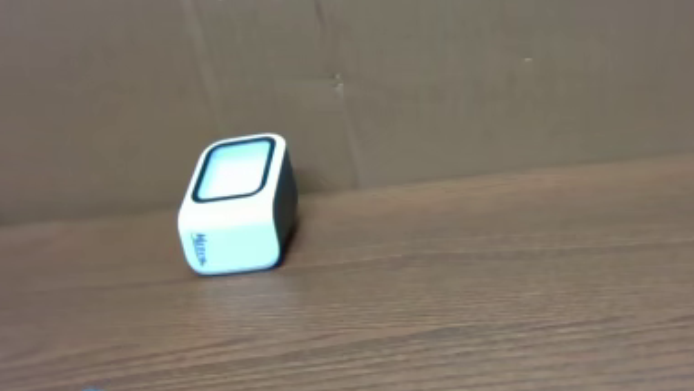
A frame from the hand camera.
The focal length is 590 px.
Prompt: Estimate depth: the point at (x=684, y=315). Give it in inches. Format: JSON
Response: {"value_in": 13.9}

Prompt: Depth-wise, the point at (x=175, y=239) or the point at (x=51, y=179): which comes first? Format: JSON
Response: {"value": "point at (x=175, y=239)"}

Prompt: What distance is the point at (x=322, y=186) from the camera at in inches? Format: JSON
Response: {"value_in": 26.5}

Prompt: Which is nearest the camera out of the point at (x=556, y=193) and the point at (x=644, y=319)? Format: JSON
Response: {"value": "point at (x=644, y=319)"}

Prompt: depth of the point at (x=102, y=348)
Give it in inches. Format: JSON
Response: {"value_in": 18.8}

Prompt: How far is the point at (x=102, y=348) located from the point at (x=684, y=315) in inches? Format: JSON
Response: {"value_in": 16.8}

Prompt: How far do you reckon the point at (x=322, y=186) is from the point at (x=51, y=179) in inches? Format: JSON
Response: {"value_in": 13.9}

